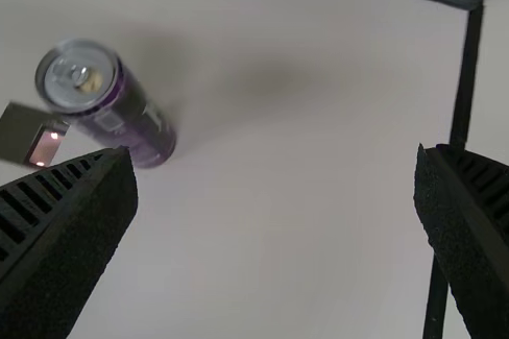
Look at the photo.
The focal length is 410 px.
The black strip seen at (x=466, y=79) and the purple can seen at (x=134, y=123) are 34.4 centimetres apart.
The purple can has a width of 5.7 centimetres.
The scanner has a depth from the camera of 40.6 centimetres.
